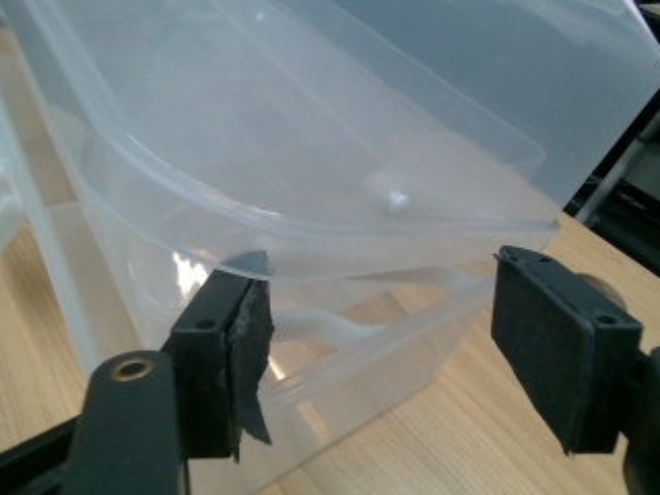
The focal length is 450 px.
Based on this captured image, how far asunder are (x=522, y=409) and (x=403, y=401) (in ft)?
0.24

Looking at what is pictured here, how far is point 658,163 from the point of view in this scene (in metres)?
1.34

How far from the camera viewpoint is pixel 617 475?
0.24m

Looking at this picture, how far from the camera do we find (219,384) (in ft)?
0.23

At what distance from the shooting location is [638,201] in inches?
67.55

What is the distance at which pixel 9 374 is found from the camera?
215 millimetres

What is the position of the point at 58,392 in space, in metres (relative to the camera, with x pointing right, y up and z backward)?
(-0.128, -0.069, -0.214)

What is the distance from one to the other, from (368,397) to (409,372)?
1.04 inches

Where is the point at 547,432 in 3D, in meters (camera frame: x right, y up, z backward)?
(0.125, -0.106, -0.252)

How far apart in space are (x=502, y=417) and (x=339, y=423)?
0.10m

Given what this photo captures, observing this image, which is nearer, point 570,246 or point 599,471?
point 599,471

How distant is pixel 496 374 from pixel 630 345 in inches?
8.75

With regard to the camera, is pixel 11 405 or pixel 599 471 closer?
pixel 11 405

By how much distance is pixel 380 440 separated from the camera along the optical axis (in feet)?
0.75

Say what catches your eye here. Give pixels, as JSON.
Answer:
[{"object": "lid", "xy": [322, 133]}]

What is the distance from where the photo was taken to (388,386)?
22.1cm

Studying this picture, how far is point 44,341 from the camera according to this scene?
9.09 inches

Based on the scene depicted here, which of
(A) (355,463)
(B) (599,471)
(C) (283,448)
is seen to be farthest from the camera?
(B) (599,471)
